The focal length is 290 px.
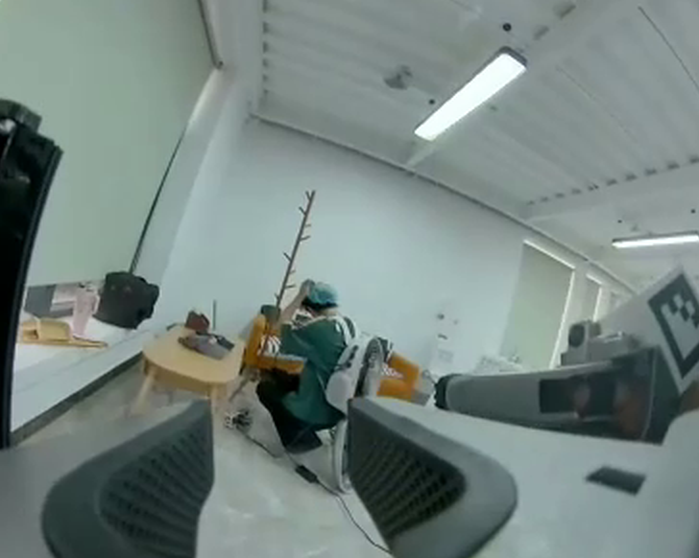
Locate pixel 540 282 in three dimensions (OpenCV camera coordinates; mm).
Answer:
(2928, 80, 4244)

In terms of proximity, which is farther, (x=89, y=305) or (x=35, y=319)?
(x=89, y=305)

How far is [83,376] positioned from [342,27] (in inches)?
114.25

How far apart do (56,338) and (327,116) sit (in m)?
3.325

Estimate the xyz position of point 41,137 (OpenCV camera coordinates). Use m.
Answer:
(-0.233, -0.112, 0.130)

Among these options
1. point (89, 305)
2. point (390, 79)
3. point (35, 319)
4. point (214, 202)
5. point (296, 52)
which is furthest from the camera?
point (214, 202)

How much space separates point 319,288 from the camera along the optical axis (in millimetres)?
1772

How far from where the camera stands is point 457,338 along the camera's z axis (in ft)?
11.689

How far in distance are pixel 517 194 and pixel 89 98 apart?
14.848ft

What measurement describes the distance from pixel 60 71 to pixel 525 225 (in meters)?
5.124

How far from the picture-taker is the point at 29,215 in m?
0.138

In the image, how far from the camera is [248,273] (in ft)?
9.932

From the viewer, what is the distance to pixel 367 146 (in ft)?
10.969

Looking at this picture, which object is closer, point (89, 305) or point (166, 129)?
point (89, 305)

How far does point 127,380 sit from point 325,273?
7.361ft

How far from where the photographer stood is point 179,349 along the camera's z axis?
1371 millimetres

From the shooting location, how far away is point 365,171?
134.51 inches

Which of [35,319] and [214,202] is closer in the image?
[35,319]

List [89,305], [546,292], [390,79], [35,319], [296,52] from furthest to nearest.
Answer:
[546,292] > [296,52] > [390,79] > [89,305] > [35,319]

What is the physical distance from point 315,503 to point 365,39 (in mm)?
3038

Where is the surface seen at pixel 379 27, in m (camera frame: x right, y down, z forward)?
(0.309, -1.822, 1.740)

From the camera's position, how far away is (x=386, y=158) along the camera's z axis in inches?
134.70

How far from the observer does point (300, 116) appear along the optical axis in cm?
308.9
